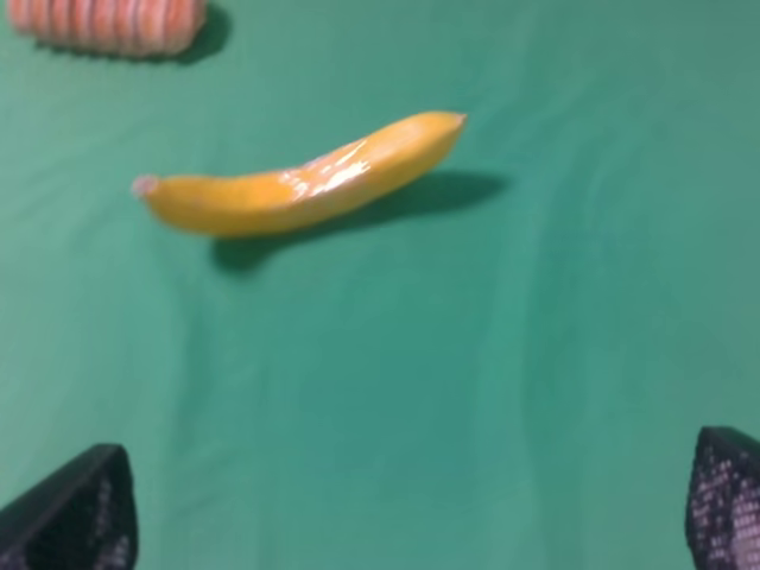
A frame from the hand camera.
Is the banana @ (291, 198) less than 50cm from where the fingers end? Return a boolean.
true
